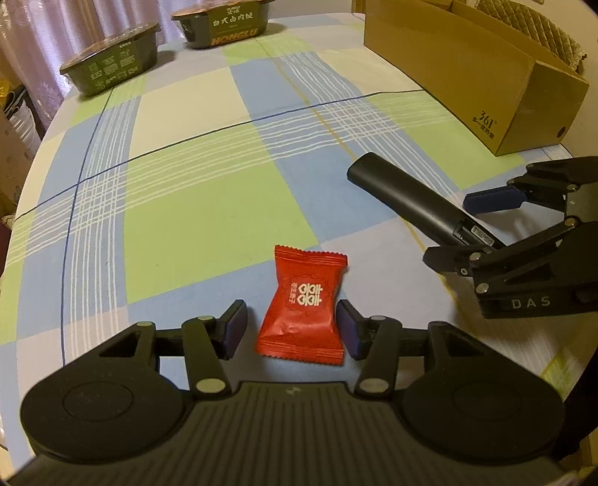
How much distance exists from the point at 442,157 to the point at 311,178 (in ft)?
0.470

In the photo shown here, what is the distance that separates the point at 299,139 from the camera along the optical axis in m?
0.249

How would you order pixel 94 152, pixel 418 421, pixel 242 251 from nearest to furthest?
pixel 418 421
pixel 242 251
pixel 94 152

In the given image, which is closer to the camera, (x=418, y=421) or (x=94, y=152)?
(x=418, y=421)

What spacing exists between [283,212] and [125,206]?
0.136 m

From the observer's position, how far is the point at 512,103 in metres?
0.188

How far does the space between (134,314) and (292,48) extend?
0.451 metres

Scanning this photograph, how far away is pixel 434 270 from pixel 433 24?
30.0 cm

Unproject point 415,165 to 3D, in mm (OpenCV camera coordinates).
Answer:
(111, -76, 242)

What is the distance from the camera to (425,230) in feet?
0.625

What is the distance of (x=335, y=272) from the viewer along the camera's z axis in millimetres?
155

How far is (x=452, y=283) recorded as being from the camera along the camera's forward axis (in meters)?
0.176

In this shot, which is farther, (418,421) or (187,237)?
(187,237)

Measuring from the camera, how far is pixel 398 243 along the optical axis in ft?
0.633

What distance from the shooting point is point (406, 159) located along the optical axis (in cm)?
24.5

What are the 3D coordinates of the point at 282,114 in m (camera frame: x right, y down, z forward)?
(-0.017, -0.139, 0.273)

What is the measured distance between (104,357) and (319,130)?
0.259m

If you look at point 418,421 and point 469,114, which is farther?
point 469,114

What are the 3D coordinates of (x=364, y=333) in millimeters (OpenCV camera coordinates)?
(25, 32, 98)

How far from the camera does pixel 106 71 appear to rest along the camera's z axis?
0.331 metres

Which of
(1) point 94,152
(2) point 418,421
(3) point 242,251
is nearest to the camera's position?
(2) point 418,421

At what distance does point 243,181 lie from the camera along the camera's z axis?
213mm

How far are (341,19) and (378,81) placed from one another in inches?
15.22
